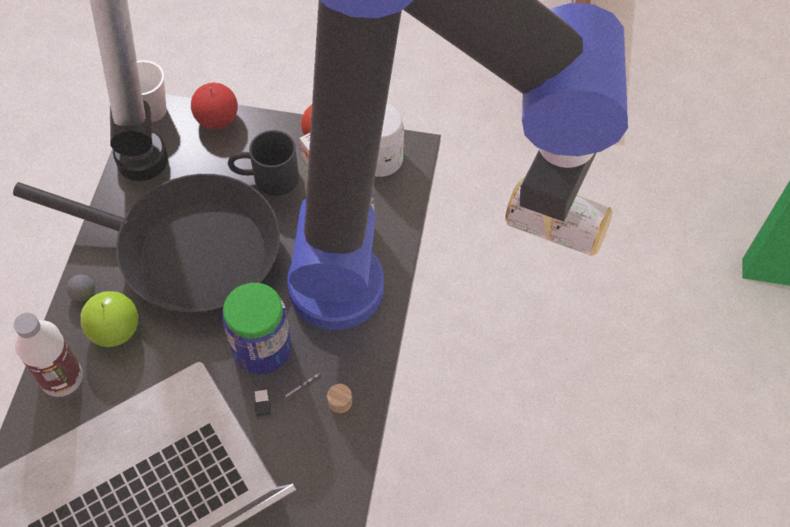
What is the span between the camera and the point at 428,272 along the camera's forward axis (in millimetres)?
2554

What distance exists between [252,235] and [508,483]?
40.54 inches

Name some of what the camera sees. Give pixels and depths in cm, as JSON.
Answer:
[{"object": "ball", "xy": [81, 288], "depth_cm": 145.3}, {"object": "plug", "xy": [262, 403], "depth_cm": 139.3}]

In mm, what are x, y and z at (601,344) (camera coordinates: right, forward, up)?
(501, 2456, -197)

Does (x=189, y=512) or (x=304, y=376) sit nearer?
(x=189, y=512)

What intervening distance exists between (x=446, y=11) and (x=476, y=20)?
0.100 feet

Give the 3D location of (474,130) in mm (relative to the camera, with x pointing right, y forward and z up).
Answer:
(219, 2784, 366)

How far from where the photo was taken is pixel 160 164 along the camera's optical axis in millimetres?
1584

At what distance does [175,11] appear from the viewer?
2.997m

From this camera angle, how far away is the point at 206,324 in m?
1.467

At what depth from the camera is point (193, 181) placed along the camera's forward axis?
1549mm

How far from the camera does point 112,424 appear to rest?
1374mm

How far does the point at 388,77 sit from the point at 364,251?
0.354m

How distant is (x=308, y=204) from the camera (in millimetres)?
1278

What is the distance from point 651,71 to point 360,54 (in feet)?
6.830

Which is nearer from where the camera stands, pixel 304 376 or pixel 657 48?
pixel 304 376

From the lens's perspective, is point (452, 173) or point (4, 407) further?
point (452, 173)

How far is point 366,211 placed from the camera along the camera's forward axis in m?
1.279
